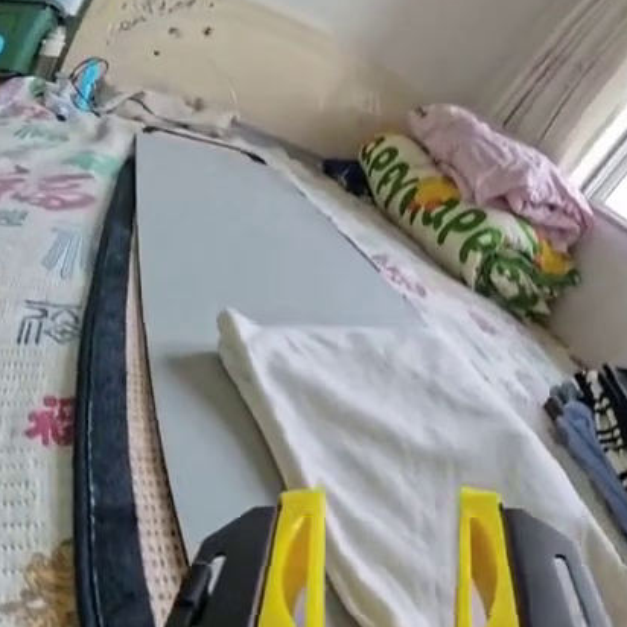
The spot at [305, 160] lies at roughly 231.3 cm from the camera.
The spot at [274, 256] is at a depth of 73.0 cm.
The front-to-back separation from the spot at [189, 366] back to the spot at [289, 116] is 190.0 cm.
